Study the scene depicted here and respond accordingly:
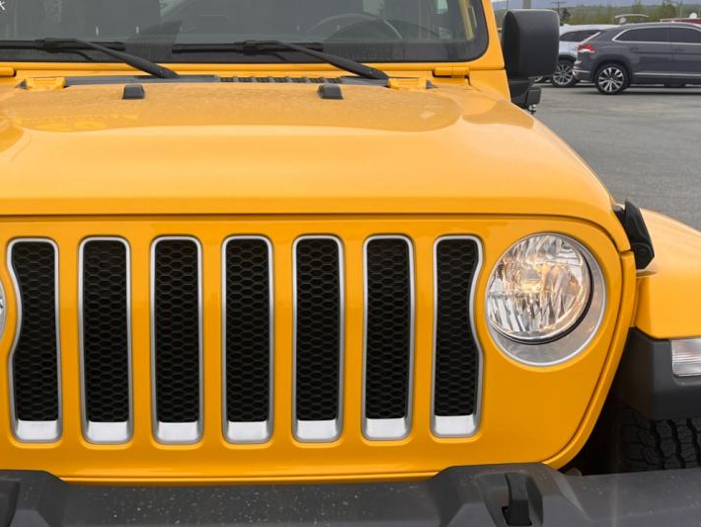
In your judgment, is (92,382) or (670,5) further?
(670,5)

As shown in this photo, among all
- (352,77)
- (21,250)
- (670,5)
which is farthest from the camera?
(670,5)

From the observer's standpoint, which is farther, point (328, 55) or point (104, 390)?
point (328, 55)

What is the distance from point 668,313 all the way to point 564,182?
306 millimetres

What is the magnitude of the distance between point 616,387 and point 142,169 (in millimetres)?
991

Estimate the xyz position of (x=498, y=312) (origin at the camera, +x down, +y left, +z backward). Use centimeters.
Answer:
(9, -26, -198)

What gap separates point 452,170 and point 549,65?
155 centimetres

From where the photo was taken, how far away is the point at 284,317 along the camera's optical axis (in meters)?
1.88

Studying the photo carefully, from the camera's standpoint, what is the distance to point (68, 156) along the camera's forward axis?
197 centimetres

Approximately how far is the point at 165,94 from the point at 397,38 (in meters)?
1.00

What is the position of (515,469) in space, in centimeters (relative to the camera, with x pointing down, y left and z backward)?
(36, -29, -195)

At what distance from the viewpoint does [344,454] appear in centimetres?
198

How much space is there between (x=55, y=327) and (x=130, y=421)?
8.6 inches

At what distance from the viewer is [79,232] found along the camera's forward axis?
183 centimetres

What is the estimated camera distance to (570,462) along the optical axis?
2.29 metres

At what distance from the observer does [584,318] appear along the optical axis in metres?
2.03

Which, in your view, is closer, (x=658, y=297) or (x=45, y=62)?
(x=658, y=297)

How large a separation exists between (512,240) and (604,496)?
47 cm

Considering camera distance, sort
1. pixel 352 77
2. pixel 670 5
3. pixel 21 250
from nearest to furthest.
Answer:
1. pixel 21 250
2. pixel 352 77
3. pixel 670 5

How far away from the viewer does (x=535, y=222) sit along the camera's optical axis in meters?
1.97

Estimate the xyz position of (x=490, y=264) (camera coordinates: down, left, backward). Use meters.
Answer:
(0.00, -0.24, -1.95)

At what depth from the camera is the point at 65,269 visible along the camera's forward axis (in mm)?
1826

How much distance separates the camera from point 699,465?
2.22 meters
